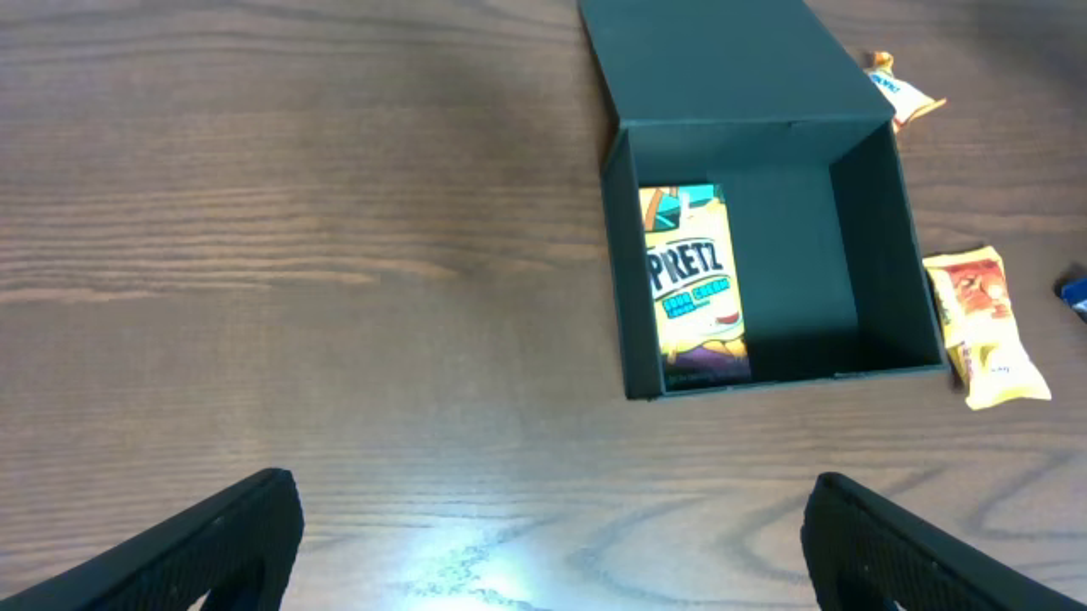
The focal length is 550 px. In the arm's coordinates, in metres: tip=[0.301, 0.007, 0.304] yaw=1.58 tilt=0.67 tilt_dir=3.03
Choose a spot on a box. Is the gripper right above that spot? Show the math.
Box: at (753, 111)
Spot straight below the gripper: (503, 441)
Offset right in the image ≈ 0.166 m
Offset up in the image ≈ 0.226 m
Image right, in the arm's axes = (cos(yaw), sin(yaw)) = (cos(1.58), sin(1.58)) = (-0.009, 1.000)
Image up, in the arm's axes = (-sin(yaw), cos(yaw)) = (-1.000, -0.009)
Move = offset right · image right + offset up · image up = 0.166 · (-0.009, 1.000) + 0.226 · (-1.000, -0.009) = (-0.227, 0.164) m
Goal = tip + move = (0.301, 0.007) + (-0.227, 0.164) = (0.074, 0.171) m
Distance to move = √((-0.227)² + 0.164²) = 0.280 m
Lined up (within 0.02 m)? 0.280 ≥ 0.02, so no
